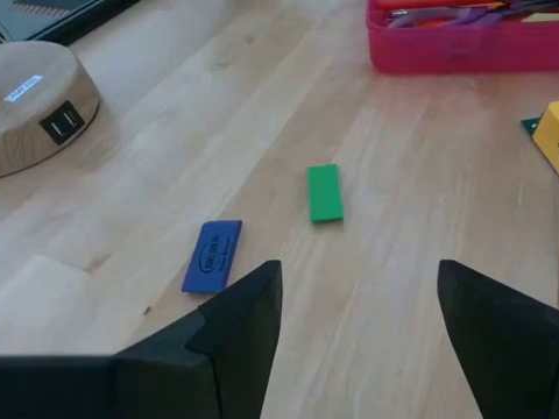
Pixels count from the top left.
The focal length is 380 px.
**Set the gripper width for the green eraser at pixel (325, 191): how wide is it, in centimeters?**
I'd estimate 2.0 cm.

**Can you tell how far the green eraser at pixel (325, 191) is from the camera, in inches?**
8.9 in, roughly.

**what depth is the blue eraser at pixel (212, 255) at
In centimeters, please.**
20.3 cm.

